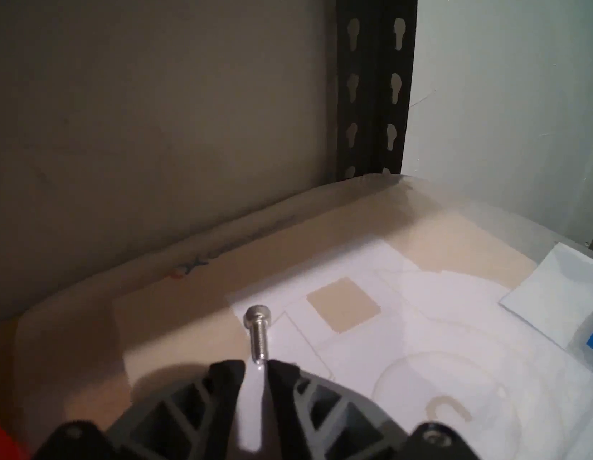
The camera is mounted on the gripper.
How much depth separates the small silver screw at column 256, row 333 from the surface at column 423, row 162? around 9.9in
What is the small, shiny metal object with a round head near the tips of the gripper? It is a silver screw or bolt.
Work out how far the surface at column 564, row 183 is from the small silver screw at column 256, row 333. around 29.0in
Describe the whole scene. A dark gripper reaches toward a small silver screw on a tan and white printed surface that looks covered in clear plastic. Behind it are a plain wall and a dark metal upright with keyhole-shaped slots. A pale sheet or packet lies at the right edge, and a bit of something red shows in the lower left corner.
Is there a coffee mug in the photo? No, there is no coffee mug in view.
